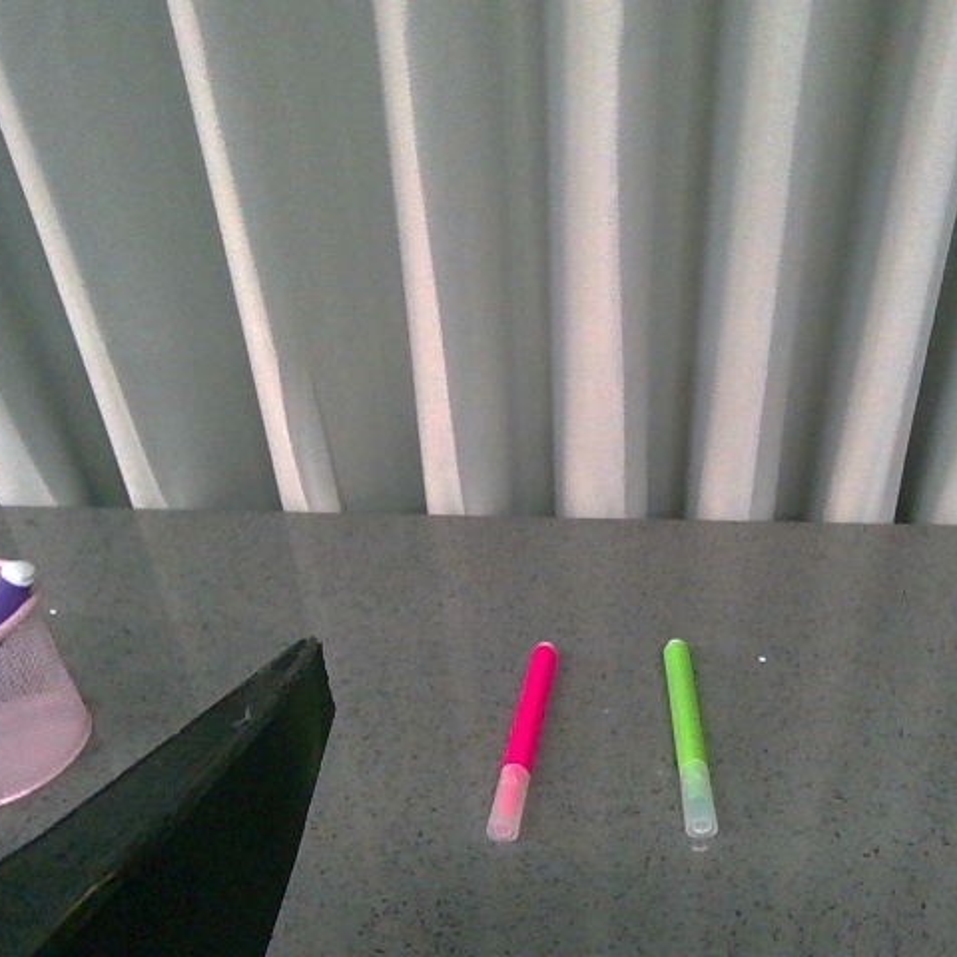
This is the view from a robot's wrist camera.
- camera-to-purple pen at pixel (x=14, y=579) distance: 396 mm.
- L/R of the purple pen at pixel (x=14, y=579) w.r.t. gripper: Left.
